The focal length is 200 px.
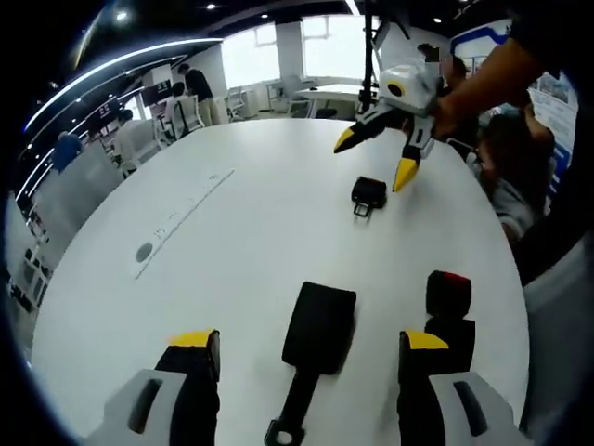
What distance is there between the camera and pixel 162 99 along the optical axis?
6.216 feet

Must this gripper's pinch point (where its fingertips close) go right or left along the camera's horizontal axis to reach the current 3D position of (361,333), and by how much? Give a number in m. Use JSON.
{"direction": "right", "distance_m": 0.047}

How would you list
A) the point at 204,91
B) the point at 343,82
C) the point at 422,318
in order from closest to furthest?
the point at 422,318 → the point at 204,91 → the point at 343,82

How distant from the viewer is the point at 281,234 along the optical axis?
0.814 ft

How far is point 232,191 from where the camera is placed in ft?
1.065

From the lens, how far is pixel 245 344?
158 mm

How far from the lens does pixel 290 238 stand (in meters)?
0.244

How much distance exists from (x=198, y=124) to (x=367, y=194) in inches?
115.35

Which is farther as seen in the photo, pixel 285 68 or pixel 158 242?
pixel 285 68

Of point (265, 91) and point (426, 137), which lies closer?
point (426, 137)

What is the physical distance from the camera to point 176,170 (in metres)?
0.432

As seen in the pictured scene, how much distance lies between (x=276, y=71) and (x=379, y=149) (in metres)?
4.485

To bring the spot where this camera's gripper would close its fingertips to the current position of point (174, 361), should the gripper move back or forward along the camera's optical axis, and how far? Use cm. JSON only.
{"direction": "back", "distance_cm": 5.5}

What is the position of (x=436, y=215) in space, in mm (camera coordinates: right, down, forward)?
(208, -36, 263)

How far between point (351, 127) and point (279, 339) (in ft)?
0.958

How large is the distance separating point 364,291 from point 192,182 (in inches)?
15.67

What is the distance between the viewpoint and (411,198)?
29.2cm

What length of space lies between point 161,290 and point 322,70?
448.9 centimetres

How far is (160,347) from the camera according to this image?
0.477 feet

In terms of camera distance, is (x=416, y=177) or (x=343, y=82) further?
(x=343, y=82)

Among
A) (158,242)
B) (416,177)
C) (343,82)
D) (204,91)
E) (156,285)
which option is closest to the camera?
(156,285)

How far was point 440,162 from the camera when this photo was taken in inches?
15.70

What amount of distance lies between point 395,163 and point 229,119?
4044 mm

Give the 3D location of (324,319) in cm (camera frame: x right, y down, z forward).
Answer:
(1.4, 6.4, 14.6)

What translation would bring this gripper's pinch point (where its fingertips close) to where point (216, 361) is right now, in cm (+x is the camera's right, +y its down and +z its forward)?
(-4.9, 0.5, -3.7)

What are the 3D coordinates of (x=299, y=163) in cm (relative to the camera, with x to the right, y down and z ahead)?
(-1.4, -15.2, 38.2)

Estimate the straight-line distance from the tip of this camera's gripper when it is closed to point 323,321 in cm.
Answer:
3.2
